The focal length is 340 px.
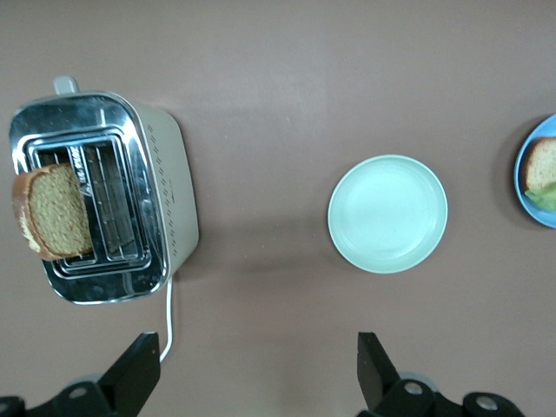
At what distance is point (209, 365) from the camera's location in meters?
0.63

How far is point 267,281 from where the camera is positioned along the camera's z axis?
0.60 metres

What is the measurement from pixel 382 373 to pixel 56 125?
40.9 cm

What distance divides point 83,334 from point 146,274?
1.073 ft

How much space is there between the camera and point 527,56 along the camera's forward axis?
535mm

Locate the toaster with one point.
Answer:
(169, 201)

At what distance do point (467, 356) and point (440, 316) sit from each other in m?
0.10

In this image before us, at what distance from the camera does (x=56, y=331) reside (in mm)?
613

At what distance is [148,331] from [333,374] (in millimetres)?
353

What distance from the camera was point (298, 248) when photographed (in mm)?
589

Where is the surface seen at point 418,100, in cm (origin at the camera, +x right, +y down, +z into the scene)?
(22.4, -18.2, 54.6)

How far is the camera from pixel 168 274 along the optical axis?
1.377 ft

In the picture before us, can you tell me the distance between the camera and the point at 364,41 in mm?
529

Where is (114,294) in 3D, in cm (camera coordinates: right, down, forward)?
(-20.3, 10.1, 40.7)

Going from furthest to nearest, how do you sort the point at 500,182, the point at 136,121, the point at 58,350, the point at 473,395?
the point at 58,350, the point at 500,182, the point at 136,121, the point at 473,395

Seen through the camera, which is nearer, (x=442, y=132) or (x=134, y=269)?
(x=134, y=269)

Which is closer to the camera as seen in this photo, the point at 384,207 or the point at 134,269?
the point at 134,269

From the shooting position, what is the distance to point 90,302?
0.41 metres
